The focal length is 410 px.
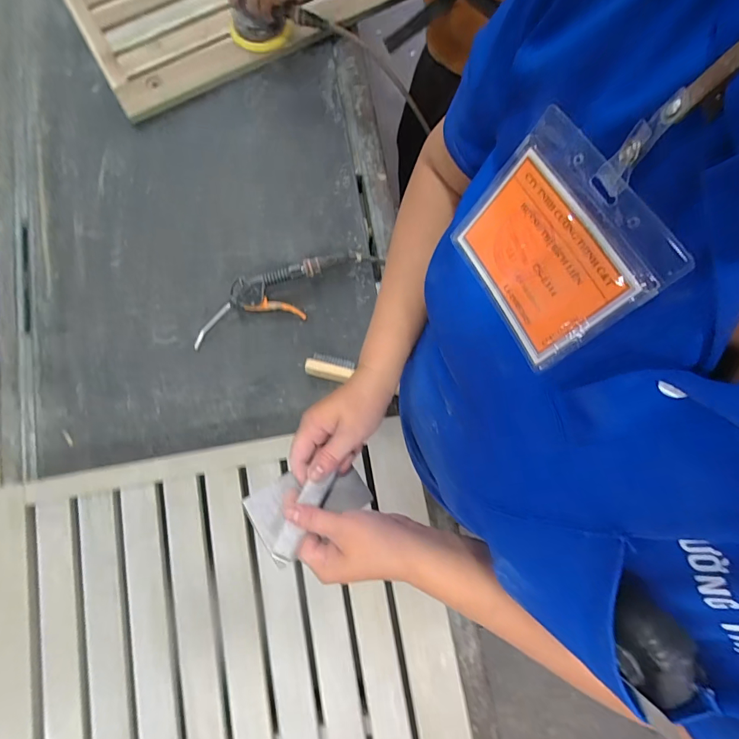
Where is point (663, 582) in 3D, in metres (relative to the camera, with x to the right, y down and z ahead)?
(0.135, 0.098, 0.190)

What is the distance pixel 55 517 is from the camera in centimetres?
60.0

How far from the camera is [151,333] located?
702mm

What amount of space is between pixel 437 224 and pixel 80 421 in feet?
2.142

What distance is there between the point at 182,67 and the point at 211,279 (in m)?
0.410

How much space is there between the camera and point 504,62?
0.236 meters

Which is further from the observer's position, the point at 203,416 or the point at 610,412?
the point at 203,416

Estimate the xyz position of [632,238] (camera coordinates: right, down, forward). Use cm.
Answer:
(11.2, -5.6, 17.6)

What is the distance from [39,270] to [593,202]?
2.857ft

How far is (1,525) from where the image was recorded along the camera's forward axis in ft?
1.915

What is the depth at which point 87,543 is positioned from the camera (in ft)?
1.925

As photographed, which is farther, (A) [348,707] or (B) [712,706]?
(A) [348,707]

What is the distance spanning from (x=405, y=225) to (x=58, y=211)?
0.713 metres

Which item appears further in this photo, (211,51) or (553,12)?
(211,51)

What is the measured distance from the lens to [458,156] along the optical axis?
32.4cm

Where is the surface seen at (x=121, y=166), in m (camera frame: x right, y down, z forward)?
(-0.454, -0.371, 0.757)

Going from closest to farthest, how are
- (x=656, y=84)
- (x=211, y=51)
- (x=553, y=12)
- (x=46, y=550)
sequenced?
(x=656, y=84), (x=553, y=12), (x=46, y=550), (x=211, y=51)

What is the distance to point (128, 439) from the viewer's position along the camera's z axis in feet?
2.211

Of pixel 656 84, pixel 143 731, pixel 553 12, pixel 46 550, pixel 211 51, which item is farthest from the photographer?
pixel 211 51

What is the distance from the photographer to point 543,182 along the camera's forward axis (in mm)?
204

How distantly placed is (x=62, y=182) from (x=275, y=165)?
39.5cm

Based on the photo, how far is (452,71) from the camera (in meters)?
0.709

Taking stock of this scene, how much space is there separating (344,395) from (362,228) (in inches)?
17.80
